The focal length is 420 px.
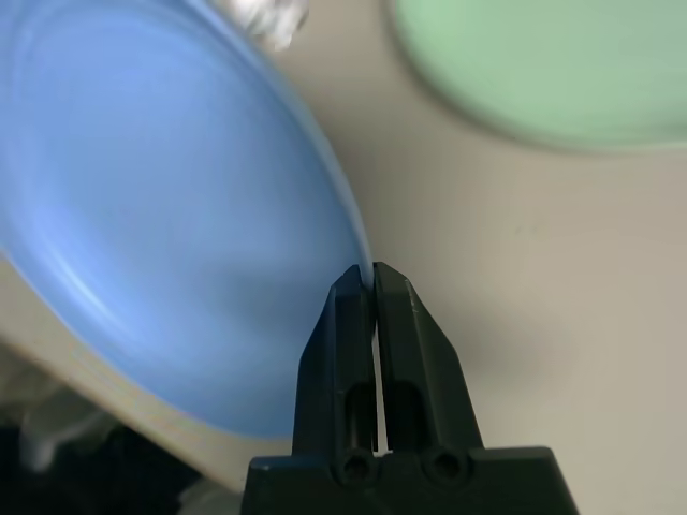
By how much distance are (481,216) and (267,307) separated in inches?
3.86

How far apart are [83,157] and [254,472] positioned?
14.3 cm

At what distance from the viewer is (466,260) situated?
7.17 inches

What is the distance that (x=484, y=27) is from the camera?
19.8 cm

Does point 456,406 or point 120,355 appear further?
point 120,355

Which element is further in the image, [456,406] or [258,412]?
[258,412]

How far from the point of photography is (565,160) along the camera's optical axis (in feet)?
0.574

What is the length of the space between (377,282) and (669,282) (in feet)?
0.394

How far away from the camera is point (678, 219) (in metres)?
0.157

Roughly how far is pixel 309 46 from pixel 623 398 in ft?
0.705

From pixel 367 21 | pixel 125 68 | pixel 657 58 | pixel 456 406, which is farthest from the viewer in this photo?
pixel 367 21

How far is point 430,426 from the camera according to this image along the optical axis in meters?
0.074

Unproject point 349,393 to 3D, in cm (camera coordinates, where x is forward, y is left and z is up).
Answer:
(8.2, -0.2, -2.7)

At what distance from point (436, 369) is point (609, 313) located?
0.113 m

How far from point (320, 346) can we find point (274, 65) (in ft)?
0.606

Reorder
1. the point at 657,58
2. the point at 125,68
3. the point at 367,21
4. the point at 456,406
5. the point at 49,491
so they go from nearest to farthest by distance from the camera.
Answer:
the point at 456,406 → the point at 125,68 → the point at 657,58 → the point at 367,21 → the point at 49,491

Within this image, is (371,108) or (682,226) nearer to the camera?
(682,226)

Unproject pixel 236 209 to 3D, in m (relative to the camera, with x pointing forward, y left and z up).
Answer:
(0.147, 0.035, 0.016)

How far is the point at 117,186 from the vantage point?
0.521ft

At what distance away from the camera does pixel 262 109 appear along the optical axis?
129 mm

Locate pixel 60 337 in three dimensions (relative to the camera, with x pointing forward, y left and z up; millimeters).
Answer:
(277, 183, -53)

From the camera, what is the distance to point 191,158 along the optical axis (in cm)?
14.2

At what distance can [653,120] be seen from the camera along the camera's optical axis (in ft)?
0.553
